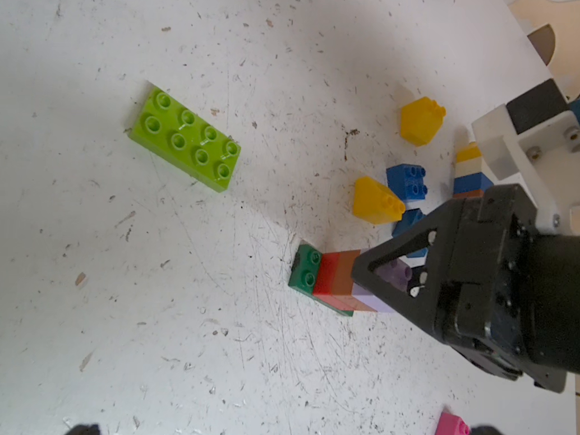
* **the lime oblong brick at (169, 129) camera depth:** 219 millimeters
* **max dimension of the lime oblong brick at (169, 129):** 63 millimeters
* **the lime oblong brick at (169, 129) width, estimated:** 33 millimeters
